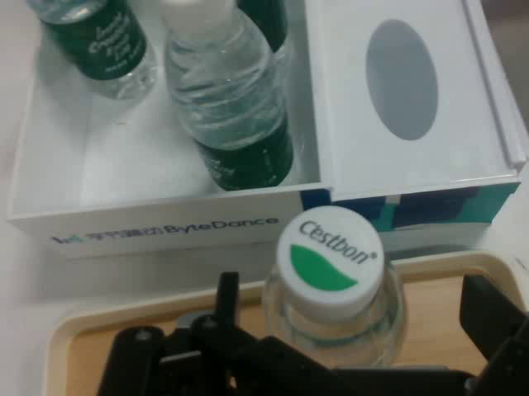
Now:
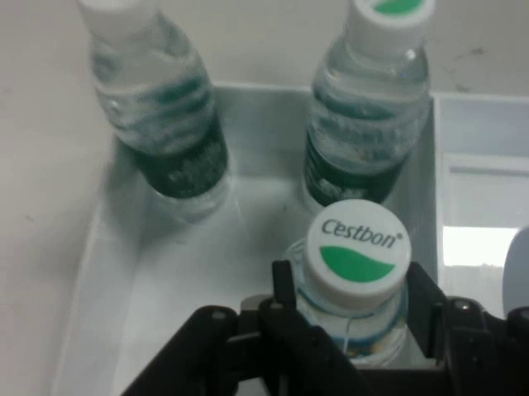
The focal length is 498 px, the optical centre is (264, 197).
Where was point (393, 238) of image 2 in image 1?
moved
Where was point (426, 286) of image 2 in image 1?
on the gripper
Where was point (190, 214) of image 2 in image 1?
[126, 100]
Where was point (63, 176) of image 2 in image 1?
[16, 92]
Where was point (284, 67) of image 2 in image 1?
out of view
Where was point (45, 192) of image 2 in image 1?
[3, 107]
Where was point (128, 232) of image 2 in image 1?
[70, 113]
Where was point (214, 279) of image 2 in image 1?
[152, 146]
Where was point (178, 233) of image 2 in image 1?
[117, 117]
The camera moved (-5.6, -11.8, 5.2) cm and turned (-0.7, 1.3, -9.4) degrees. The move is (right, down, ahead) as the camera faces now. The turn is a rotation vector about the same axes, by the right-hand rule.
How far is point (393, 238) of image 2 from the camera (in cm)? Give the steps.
Same point in image 1: it moved, so can't triangulate
Depth ≈ 16.0 cm
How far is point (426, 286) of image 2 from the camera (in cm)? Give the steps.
Same point in image 1: it moves with the camera, so can't triangulate
Depth ≈ 16.0 cm
